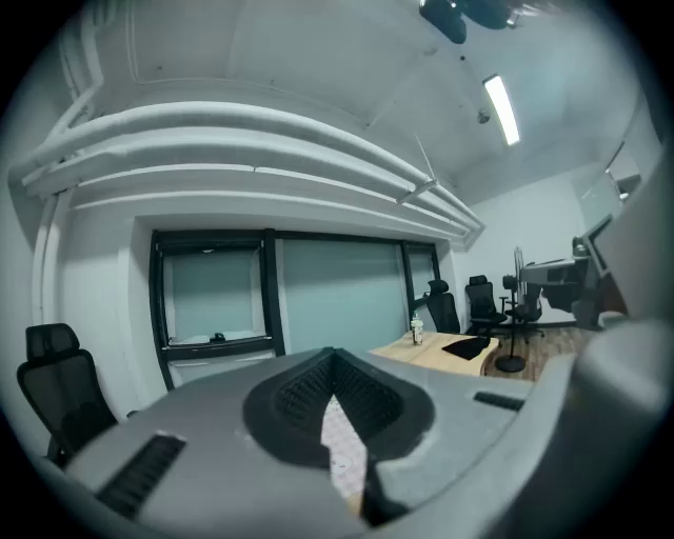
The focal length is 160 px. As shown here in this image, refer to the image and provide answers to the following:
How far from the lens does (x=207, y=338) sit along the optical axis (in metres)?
0.933

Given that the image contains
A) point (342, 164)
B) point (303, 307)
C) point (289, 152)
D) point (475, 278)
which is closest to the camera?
point (289, 152)

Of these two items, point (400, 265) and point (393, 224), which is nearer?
point (393, 224)

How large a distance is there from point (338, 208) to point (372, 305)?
1066mm

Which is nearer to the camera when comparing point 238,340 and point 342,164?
point 342,164

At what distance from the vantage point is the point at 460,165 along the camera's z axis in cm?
232.0

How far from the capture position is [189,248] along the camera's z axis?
35.26 inches

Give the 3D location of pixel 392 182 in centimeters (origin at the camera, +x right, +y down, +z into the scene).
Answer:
(43.5, -68.4, 111.2)

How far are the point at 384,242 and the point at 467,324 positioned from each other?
2.285 metres

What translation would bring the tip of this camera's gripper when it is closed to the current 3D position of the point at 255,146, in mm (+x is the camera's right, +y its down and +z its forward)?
(-413, -671, 516)

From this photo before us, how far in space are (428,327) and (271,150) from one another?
2.663 metres

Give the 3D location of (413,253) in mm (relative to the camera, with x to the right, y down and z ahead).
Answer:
(1126, -248, 2190)

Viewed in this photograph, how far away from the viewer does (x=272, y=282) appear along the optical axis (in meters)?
1.148

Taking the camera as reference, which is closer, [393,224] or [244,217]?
[244,217]

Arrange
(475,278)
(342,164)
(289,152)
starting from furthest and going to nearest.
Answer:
(475,278) → (342,164) → (289,152)

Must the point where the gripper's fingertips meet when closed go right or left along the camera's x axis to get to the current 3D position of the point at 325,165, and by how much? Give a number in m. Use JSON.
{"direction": "left", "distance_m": 0.071}

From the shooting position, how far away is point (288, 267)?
1.311 m

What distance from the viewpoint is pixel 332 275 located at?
1.506 metres

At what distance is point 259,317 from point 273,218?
0.753 metres

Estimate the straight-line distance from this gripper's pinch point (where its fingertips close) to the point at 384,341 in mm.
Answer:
1873

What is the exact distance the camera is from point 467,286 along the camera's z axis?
2395 millimetres

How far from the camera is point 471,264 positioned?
2649mm

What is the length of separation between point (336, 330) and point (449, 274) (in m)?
2.060

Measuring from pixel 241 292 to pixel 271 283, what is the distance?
24.9cm

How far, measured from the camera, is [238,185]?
862mm

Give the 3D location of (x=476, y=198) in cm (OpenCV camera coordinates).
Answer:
(287.7, -147.6, 247.5)

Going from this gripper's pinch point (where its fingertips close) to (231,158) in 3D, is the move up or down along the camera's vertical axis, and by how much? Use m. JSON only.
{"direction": "up", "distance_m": 0.623}
